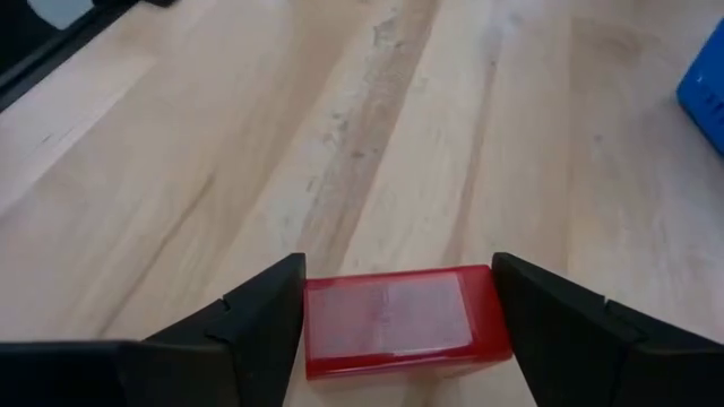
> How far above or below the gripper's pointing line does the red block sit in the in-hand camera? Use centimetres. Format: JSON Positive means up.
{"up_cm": -0.5}
